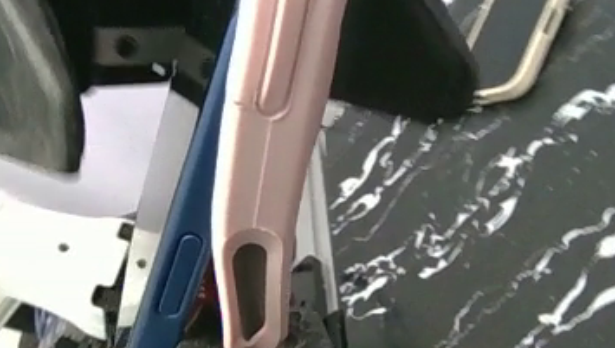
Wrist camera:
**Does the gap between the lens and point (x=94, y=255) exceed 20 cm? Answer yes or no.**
Yes.

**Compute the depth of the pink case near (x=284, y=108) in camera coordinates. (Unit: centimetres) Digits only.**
9

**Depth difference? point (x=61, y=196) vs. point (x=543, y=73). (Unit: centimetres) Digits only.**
29

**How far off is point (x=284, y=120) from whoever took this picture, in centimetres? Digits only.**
9

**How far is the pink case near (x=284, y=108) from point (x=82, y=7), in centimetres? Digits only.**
11

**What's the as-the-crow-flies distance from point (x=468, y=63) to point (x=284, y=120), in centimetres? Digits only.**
7

